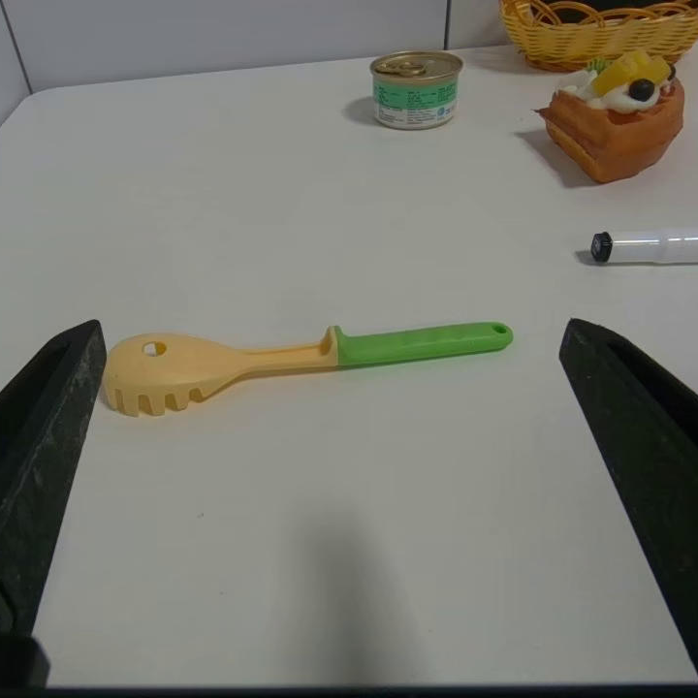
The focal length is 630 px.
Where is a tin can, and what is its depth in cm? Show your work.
Pixel: (412, 74)
Endpoints: (373, 90), (457, 90)
Size in pixels = 457 - 373 = 84 px
True size ~ 5.9 cm
Depth = focal length * true size / size in pixels = 630 * 5.9 / 84 = 44.2 cm
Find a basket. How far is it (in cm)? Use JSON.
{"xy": [606, 40], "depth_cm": 48.8}
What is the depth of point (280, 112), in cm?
50.5
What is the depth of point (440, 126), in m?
0.464
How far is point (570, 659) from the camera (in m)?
0.181
